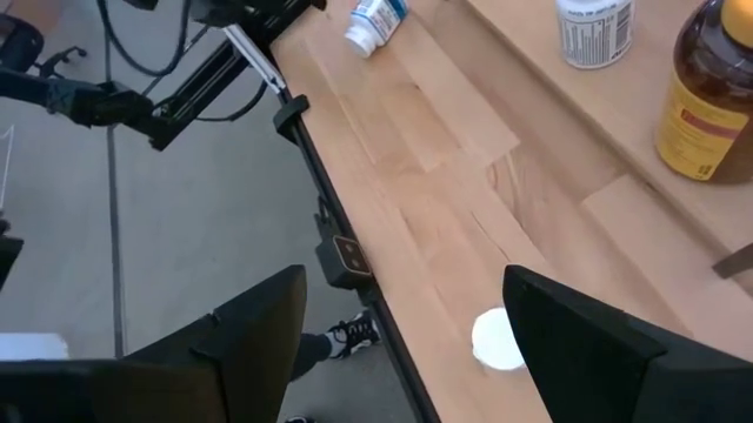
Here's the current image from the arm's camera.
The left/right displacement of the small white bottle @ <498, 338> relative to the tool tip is 6.9 centimetres right.
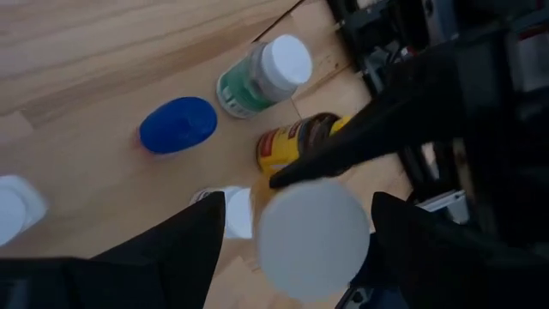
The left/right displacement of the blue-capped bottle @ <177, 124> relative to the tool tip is 8.7 centimetres left.
